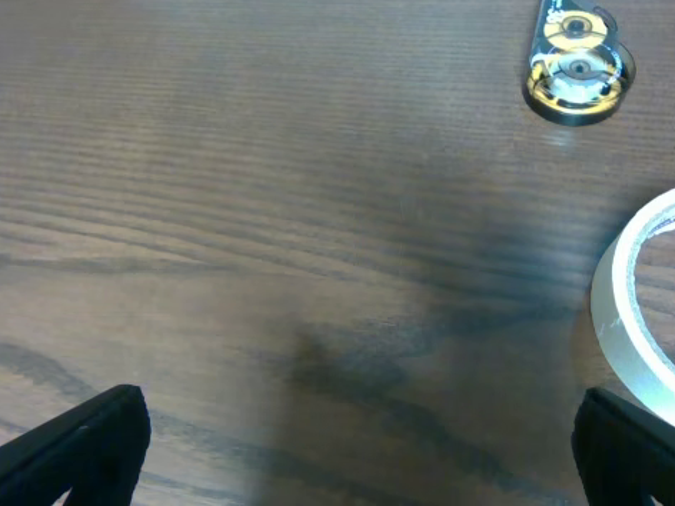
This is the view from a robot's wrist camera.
<question>Estimate the gripper-frame move that brings the fingertips to the black-and-yellow correction tape dispenser. Answer in centimeters. No need to be exact.</question>
<answer>Right by 10 cm, up by 6 cm and forward by 16 cm</answer>
